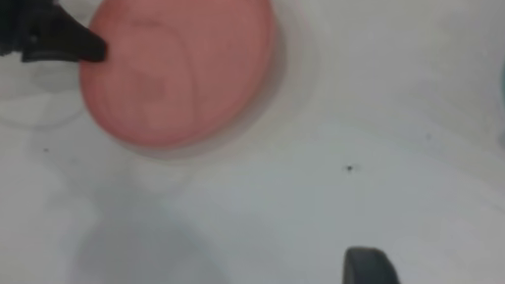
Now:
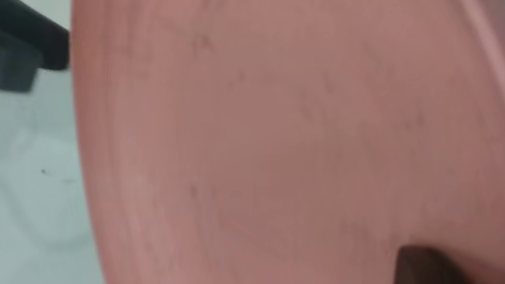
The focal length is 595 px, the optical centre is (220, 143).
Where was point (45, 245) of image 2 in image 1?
[45, 209]
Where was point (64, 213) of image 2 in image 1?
[65, 184]
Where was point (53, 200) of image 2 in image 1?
[54, 173]
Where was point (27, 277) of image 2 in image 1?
[26, 234]
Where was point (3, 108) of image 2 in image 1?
[4, 92]
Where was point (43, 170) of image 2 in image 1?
[45, 149]
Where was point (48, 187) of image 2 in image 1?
[50, 163]
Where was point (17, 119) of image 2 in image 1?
[19, 104]
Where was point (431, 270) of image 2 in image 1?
on the gripper
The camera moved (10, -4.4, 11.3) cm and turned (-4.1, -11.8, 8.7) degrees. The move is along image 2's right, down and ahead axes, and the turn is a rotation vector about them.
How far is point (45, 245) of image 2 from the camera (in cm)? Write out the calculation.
In image 1: (45, 209)
Lens distortion: small
With the camera's turn undone = (45, 209) rotated by (4.1, 11.8, -8.7) degrees = (181, 180)
Shift in x = 181 − 45 = 136 px
Pixels from centre = 181 − 220 = -39 px
Depth = (focal length × move right − pixels from centre × move ahead) / shift = (595 × 10 − (-39) × 11.3) / 136 = (5950 − (-440.7)) / 136 = 6390.7 / 136 = 47.0 cm
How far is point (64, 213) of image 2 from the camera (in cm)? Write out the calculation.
In image 1: (65, 184)
Lens distortion: small
With the camera's turn undone = (65, 184) rotated by (4.1, 11.8, -8.7) degrees = (195, 154)
Shift in x = 195 − 64 = 131 px
Pixels from centre = 195 − 220 = -25 px
Depth = (focal length × move right − pixels from centre × move ahead) / shift = (595 × 10 − (-25) × 11.3) / 131 = (5950 − (-282.5)) / 131 = 6232.5 / 131 = 47.6 cm
